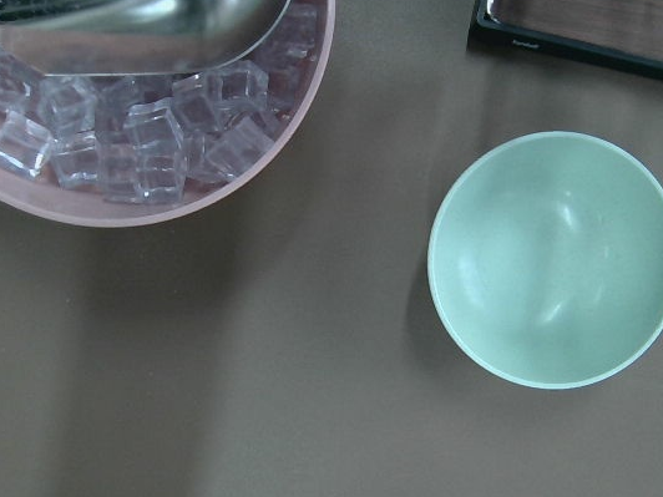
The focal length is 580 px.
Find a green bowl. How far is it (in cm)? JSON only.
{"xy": [556, 246], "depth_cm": 35.2}
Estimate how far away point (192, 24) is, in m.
0.248
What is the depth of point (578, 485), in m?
0.367
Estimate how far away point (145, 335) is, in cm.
35.2
